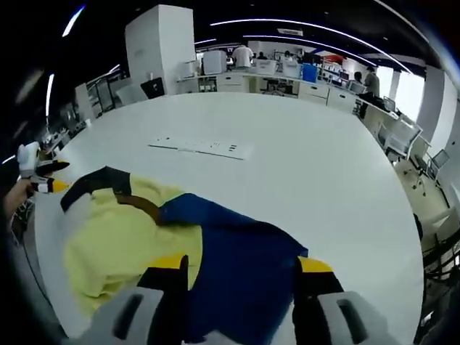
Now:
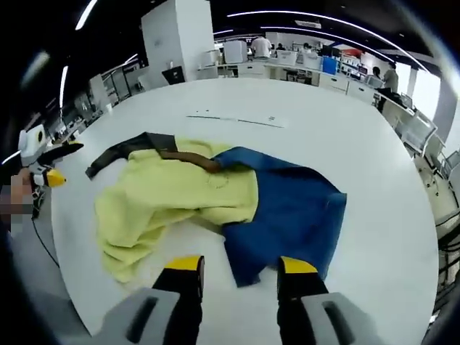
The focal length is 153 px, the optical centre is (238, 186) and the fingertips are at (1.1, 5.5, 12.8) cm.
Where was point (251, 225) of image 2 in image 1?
[191, 293]
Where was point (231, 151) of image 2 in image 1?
[178, 199]
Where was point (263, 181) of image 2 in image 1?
[209, 239]
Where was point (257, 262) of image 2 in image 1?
[205, 325]
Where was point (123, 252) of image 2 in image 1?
[91, 300]
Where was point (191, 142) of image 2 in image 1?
[144, 185]
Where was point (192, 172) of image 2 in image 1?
[142, 222]
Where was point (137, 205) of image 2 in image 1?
[92, 266]
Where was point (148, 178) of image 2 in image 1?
[104, 228]
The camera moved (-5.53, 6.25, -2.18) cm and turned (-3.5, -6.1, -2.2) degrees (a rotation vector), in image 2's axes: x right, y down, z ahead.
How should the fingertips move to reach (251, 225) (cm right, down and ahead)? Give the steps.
Match in image 1: (191, 293)
Lens distortion: too large to triangulate
Depth by eye ≈ 16.4 cm
Right of the camera = (x − centre x) × depth / focal length = (251 − 238) × 16.4 / 153 = 1.4 cm
Down from the camera = (y − centre y) × depth / focal length = (225 − 186) × 16.4 / 153 = 4.2 cm
From the fingertips = (right, down, depth) − fingertips = (1.4, 4.2, 16.4) − (1.1, 5.5, 12.8) = (0.3, -1.3, 3.6) cm
If I closed now, would that point be between the fingertips? no
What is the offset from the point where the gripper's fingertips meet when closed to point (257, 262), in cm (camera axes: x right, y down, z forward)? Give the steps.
Match in image 1: (205, 325)
Lens distortion: too large to triangulate
Depth by eye ≈ 13.3 cm
Right of the camera ≈ 1.8 cm
Down from the camera ≈ 7.2 cm
From the fingertips = (right, down, depth) − fingertips = (1.8, 7.2, 13.3) − (1.1, 5.5, 12.8) = (0.7, 1.7, 0.5) cm
If I closed now, would that point be between the fingertips? maybe
